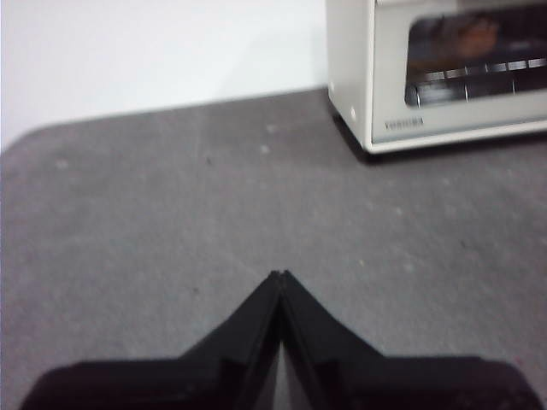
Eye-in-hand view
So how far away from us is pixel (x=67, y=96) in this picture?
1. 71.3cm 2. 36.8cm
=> 1. 71.3cm
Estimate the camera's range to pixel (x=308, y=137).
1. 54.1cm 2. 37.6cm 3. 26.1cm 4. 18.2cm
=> 1. 54.1cm
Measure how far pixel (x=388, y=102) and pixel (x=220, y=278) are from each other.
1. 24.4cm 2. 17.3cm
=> 1. 24.4cm
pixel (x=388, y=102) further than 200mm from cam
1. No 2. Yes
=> 2. Yes
